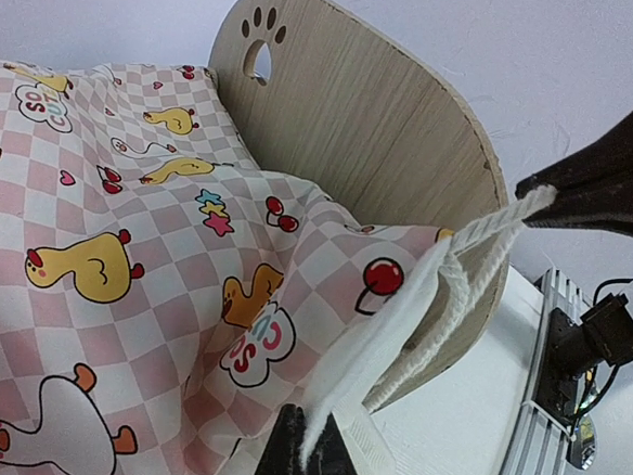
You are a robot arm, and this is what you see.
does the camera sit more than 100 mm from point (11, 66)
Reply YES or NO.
YES.

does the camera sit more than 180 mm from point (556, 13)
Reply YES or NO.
YES.

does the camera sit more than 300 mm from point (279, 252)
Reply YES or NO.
NO.

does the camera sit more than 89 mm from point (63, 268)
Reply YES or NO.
YES.

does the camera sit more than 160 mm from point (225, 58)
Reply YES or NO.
YES.

